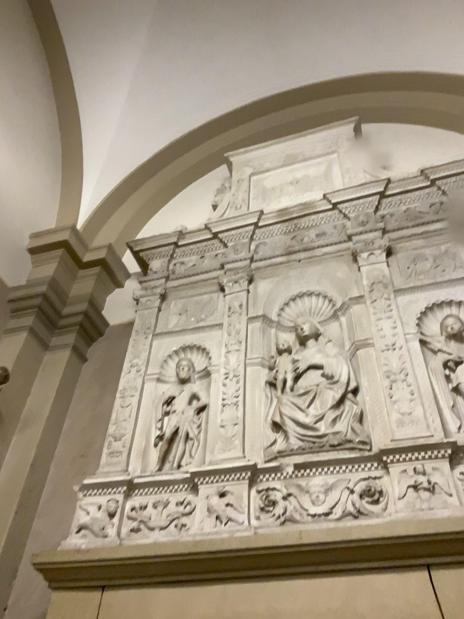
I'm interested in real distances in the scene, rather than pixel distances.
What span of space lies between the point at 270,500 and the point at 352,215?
1805 mm

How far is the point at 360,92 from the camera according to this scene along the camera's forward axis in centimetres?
416

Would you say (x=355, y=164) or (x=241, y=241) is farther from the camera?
(x=355, y=164)

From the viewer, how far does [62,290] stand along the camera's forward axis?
3387 mm

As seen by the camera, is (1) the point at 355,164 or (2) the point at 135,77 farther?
(2) the point at 135,77

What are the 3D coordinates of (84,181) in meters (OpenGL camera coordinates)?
(-1.16, 0.99, -4.06)

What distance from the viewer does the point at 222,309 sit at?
302 centimetres

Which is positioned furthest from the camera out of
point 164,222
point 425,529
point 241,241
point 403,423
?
point 164,222

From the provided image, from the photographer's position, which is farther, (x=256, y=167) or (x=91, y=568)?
(x=256, y=167)

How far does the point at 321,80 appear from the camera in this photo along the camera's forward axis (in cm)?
425

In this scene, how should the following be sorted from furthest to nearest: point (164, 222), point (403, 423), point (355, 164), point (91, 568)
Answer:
point (164, 222) → point (355, 164) → point (403, 423) → point (91, 568)

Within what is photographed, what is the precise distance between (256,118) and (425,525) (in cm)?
364

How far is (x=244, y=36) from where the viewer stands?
13.9 feet

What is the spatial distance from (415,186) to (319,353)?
1.30 m

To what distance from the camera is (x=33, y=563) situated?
2133mm

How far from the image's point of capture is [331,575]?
178 centimetres

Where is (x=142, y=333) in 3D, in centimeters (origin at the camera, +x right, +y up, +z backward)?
(-53, -15, -304)

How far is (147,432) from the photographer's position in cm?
255

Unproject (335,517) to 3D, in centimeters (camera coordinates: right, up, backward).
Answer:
(38, -78, -193)

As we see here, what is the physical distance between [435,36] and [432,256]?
195 centimetres

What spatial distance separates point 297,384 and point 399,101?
2677 millimetres

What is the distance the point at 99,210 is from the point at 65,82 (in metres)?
1.11

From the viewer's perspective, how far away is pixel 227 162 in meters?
4.10
